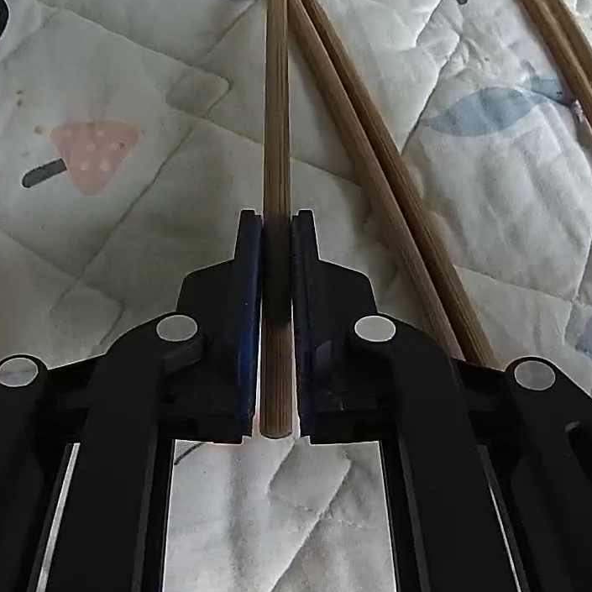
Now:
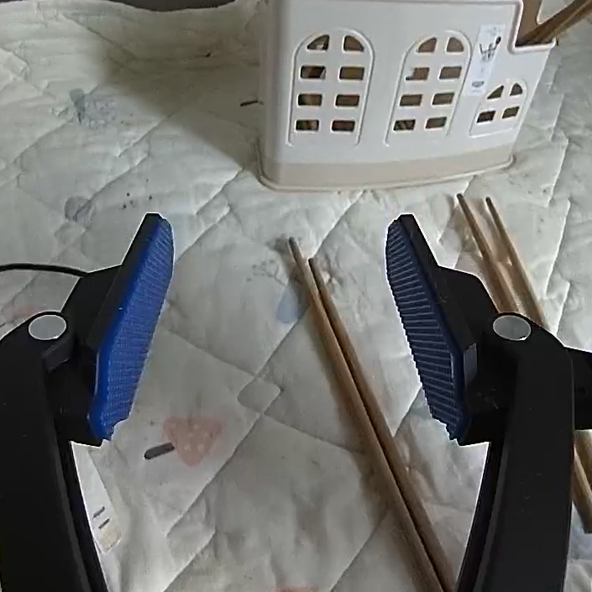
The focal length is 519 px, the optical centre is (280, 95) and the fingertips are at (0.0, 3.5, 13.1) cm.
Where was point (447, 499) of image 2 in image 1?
[483, 262]
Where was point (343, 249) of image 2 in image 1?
out of view
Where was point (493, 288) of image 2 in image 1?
out of view
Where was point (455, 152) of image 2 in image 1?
out of view
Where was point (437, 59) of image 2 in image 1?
out of view
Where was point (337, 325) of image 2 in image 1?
out of view
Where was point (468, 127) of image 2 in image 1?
out of view
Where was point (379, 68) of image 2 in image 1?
out of view
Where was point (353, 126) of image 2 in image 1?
out of view
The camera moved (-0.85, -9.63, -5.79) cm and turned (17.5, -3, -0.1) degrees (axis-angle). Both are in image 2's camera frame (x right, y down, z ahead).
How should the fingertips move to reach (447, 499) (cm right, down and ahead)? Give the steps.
In image 1: (483, 262)
Lens distortion: too large to triangulate
Depth by eye ≈ 17.5 cm
Right of the camera ≈ 7.7 cm
Down from the camera ≈ 18.6 cm
From the fingertips = (right, down, depth) − fingertips = (7.7, 18.6, 17.5) − (0.0, 3.5, 13.1) = (7.7, 15.1, 4.4) cm
Would the fingertips close on that exact spot? no
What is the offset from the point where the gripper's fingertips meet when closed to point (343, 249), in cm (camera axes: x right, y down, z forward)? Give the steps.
In image 1: out of view, so can't triangulate
Depth by eye ≈ 29.8 cm
Right of the camera ≈ 3.7 cm
Down from the camera ≈ 9.2 cm
From the fingertips = (right, down, depth) − fingertips = (3.7, 9.2, 29.8) − (0.0, 3.5, 13.1) = (3.7, 5.7, 16.7) cm
Would the fingertips close on that exact spot? no
